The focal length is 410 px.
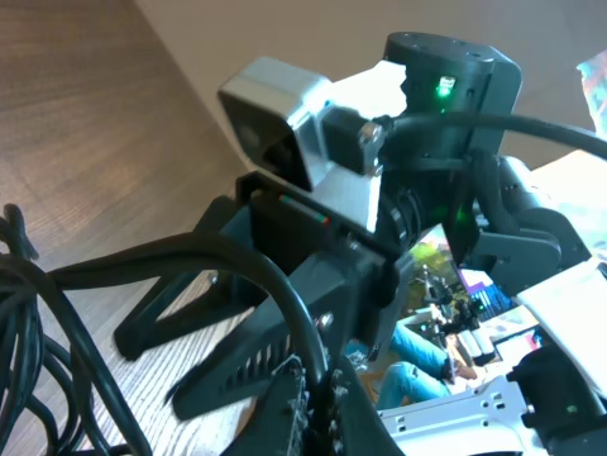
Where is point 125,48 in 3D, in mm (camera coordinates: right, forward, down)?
(-294, 688, -297)

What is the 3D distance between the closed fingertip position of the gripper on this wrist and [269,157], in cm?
9.1

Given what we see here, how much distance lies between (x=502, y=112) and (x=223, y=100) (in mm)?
150

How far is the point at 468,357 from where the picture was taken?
2.033 meters

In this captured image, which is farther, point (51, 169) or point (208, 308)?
point (51, 169)

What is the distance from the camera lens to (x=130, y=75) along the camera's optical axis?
67.1cm

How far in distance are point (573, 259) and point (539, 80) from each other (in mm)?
615

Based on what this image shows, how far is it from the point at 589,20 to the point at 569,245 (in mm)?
646

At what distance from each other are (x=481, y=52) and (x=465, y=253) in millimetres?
111

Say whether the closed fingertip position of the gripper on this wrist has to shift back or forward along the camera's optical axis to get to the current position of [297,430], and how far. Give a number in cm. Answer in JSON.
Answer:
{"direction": "back", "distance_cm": 2.9}

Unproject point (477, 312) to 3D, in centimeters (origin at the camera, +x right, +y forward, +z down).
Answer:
(92.3, 213.3, 44.6)

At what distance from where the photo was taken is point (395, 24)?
0.721 metres

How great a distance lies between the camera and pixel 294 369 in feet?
0.271

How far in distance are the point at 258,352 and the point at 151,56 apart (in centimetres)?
73.5

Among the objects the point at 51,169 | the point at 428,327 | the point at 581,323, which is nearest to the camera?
the point at 581,323

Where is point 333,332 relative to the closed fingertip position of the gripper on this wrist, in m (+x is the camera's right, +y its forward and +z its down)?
(0.010, 0.075, 0.009)

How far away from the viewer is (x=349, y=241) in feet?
0.597

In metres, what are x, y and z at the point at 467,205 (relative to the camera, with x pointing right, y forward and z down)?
(0.099, 0.243, -0.013)

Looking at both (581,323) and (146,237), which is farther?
(146,237)

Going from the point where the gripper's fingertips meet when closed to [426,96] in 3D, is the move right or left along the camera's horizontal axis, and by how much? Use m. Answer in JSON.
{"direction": "right", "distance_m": 0.060}

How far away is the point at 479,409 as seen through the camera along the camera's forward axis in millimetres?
405

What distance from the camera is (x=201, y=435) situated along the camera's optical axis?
0.497 m

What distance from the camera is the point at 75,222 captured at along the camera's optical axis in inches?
18.33

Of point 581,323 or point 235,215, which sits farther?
point 581,323

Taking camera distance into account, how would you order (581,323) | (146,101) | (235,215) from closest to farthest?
(235,215) < (581,323) < (146,101)

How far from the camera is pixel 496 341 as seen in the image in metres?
2.146

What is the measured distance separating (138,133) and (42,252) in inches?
10.52
